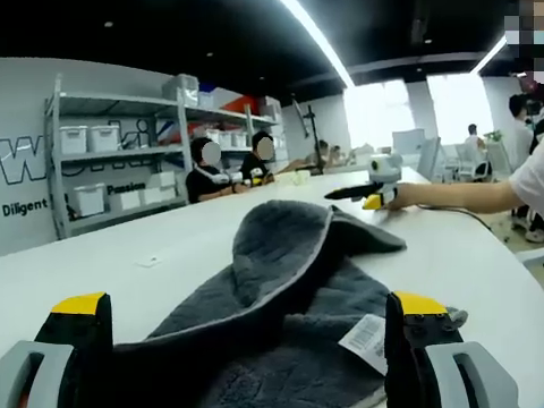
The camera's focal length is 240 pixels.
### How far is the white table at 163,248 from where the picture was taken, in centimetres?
about 49.1 centimetres

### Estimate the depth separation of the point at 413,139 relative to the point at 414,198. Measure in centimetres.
about 399.2 centimetres

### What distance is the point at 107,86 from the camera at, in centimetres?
about 217.4 centimetres

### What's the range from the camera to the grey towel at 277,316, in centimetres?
about 17.6 centimetres

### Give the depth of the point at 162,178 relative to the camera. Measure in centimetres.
about 238.2 centimetres

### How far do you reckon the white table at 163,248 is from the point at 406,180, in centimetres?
about 101.4 centimetres

